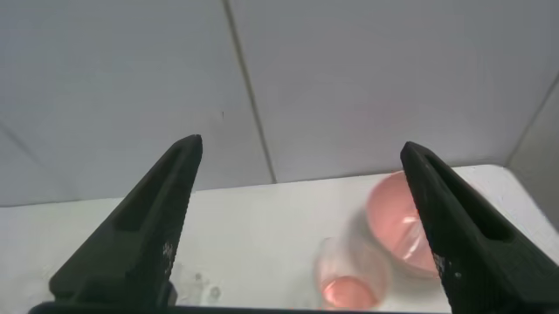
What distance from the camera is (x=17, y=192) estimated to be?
54.9cm

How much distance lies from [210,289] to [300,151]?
24.6cm

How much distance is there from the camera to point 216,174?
0.50 metres

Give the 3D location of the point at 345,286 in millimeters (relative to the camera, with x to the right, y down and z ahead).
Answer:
(89, 166, 372)

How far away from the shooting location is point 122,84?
0.38m

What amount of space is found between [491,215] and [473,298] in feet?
0.08

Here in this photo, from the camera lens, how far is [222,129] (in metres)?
0.43

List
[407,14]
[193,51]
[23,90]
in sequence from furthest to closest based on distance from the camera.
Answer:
[23,90] → [193,51] → [407,14]

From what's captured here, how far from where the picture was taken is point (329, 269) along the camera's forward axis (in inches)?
15.38

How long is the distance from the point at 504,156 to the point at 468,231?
50.7cm

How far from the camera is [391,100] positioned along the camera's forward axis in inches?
15.58

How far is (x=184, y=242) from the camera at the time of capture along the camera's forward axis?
460 mm

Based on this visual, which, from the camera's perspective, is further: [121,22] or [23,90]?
[23,90]

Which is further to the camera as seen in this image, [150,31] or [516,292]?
[150,31]

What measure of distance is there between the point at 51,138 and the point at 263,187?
0.35 m

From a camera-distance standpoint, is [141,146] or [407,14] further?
[141,146]

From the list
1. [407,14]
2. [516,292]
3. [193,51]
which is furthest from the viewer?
[193,51]

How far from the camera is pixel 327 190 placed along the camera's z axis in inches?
19.05

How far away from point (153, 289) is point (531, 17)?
44.4 cm

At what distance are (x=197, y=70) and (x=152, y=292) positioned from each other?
1.100 feet

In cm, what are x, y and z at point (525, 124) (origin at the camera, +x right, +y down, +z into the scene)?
(37.1, -5.4, 42.0)

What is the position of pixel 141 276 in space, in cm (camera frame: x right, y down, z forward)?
(-3.4, 2.9, 7.1)

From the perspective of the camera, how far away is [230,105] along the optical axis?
0.40m
